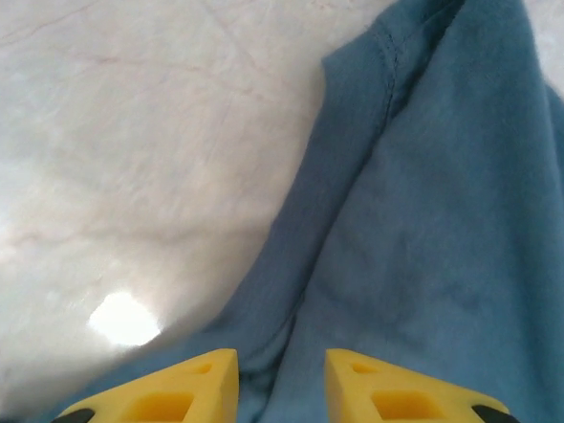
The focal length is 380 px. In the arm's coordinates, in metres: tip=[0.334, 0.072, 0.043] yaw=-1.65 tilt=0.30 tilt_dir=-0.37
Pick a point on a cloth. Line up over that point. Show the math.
Cloth: at (427, 249)
Going straight down, the gripper lands at: (277, 344)
Offset right in the image ≈ 0.041 m
Offset up in the image ≈ 0.027 m
Image right, in the arm's axes = (cos(yaw), sin(yaw)) = (cos(-1.65), sin(-1.65)) = (-0.079, -0.997)
Image up, in the arm's axes = (-sin(yaw), cos(yaw)) = (0.997, -0.079)
Move = offset right × image right + offset up × image up = 0.041 × (-0.079, -0.997) + 0.027 × (0.997, -0.079) = (0.024, -0.043) m
New position = tip + move = (0.334, 0.072) + (0.024, -0.043) = (0.358, 0.029) m
Length of the move = √(0.024² + (-0.043)²) = 0.049 m
Lined up to begin with (within 0.02 m)? 0.049 ≥ 0.02, so no
